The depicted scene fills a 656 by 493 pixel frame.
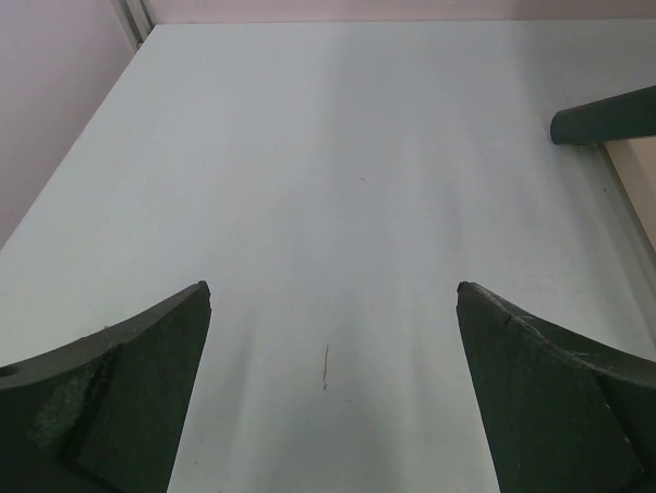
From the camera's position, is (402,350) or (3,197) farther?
(3,197)

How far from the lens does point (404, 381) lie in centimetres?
22.0

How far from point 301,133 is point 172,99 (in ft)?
0.45

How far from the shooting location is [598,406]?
67mm

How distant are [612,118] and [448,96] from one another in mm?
139

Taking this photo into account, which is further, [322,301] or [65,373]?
[322,301]

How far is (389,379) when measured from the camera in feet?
0.72

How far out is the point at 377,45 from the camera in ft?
1.42

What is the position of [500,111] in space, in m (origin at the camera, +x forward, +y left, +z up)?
(0.355, -0.149, 0.116)

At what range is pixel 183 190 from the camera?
31.6 centimetres

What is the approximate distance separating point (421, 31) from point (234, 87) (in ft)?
0.70

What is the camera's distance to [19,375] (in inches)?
2.86

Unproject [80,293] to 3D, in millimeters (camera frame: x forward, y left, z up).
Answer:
(265, 158, -30)

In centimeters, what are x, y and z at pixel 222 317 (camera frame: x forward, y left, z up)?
(24.9, 6.3, -4.3)

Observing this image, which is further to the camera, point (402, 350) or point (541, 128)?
point (541, 128)

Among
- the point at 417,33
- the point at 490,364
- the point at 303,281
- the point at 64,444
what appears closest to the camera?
the point at 64,444

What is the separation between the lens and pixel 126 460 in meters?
0.09

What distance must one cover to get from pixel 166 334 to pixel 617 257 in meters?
0.27

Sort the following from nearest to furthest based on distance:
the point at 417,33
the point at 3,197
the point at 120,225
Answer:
the point at 120,225 < the point at 3,197 < the point at 417,33

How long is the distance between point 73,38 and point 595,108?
46.8 cm

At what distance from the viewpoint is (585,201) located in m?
0.29

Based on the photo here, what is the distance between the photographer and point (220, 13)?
19.08 inches

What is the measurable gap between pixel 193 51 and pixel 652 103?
1.347 ft
